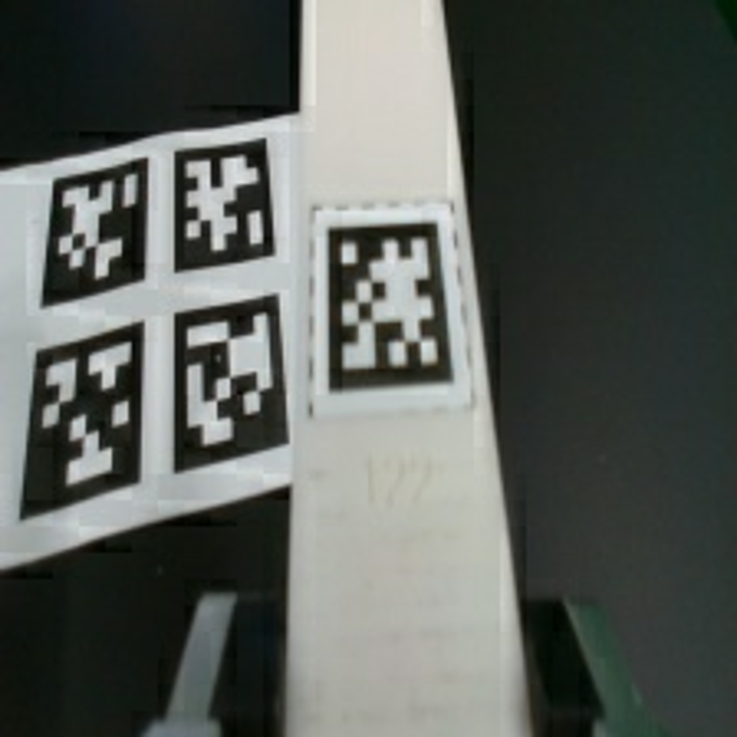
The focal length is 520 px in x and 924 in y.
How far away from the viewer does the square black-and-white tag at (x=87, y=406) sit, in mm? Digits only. 223
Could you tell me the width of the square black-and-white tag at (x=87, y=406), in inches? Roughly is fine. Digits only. 2
